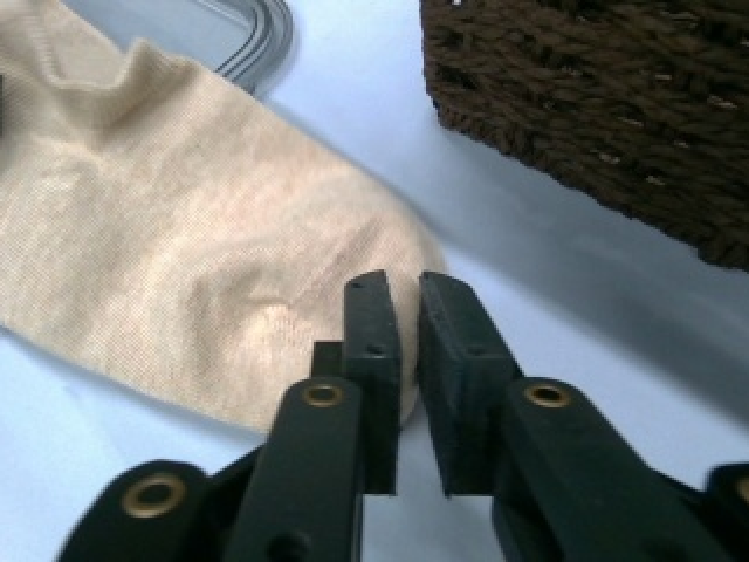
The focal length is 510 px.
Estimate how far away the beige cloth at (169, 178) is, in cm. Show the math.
Actual size ≈ 8.1 cm
Edges: (88, 366), (215, 76)
Size in pixels = √((215 − 88)² + (366 − 76)²) = 317 px
Distance from the camera = focal length × actual size ÷ size in pixels = 510 × 8.1 ÷ 317 = 13.0 cm
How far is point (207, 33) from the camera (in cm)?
18.0
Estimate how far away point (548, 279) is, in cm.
12.4
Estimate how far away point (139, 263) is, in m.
0.119
